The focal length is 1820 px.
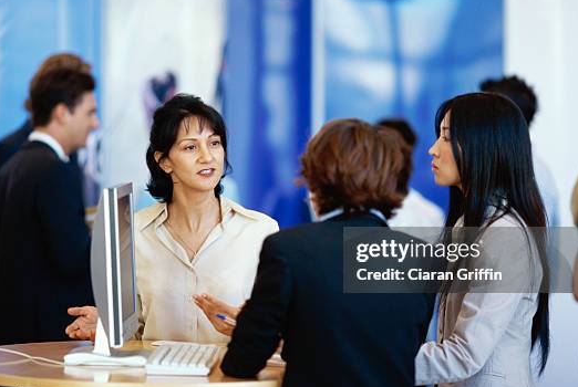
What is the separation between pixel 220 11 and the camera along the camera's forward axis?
11960 mm

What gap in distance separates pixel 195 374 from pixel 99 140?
6.26 m

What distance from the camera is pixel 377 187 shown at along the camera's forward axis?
4545mm

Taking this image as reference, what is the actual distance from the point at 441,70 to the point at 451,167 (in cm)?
809

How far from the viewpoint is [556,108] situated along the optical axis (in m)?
13.1

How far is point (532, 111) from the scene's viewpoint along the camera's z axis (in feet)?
28.0

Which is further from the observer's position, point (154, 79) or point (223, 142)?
point (154, 79)

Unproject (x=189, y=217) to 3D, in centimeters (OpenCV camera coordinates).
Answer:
(-32, 8, 595)

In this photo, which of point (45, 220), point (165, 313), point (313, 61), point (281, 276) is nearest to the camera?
point (281, 276)

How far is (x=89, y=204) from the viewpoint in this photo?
1063cm

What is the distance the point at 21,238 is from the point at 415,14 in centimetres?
673

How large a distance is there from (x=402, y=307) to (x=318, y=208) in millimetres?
333

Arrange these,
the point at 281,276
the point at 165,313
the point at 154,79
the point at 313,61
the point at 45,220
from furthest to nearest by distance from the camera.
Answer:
the point at 313,61
the point at 154,79
the point at 45,220
the point at 165,313
the point at 281,276

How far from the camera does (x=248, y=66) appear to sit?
41.0ft

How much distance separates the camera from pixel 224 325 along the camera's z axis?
5.37m

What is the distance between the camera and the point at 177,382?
4.50 m

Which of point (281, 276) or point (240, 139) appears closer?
point (281, 276)

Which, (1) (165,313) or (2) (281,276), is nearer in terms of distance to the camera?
(2) (281,276)

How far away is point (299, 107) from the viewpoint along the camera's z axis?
13.2 metres

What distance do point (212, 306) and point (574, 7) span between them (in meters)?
8.35

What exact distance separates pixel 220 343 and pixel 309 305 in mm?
1251

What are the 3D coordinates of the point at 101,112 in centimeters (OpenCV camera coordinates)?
(-113, -49, 1099)

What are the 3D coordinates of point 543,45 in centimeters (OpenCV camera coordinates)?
(184, -107, 1322)
